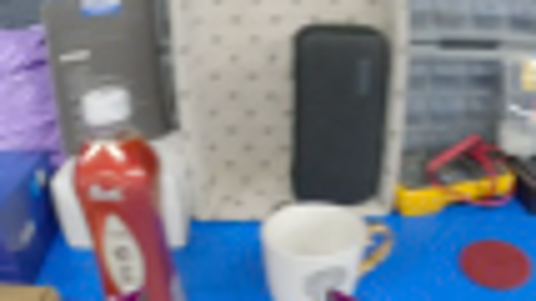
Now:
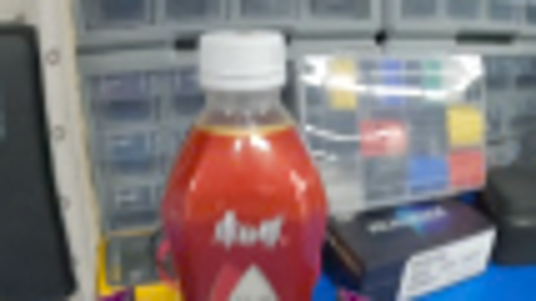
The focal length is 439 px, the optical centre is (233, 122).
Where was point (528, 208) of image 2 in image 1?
out of view
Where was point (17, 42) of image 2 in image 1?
[380, 40]
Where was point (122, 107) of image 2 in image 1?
hidden
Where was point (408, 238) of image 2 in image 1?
out of view
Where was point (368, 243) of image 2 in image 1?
out of view
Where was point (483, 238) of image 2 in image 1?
out of view
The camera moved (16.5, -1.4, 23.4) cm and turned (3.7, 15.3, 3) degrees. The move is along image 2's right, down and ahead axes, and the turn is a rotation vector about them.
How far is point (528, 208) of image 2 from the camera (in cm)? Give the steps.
Same point in image 1: out of view, so can't triangulate
Depth by eye ≈ 31.7 cm
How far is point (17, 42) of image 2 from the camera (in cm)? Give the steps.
Same point in image 1: (380, 40)
Lens distortion: too large to triangulate
Depth by eye ≈ 24.9 cm
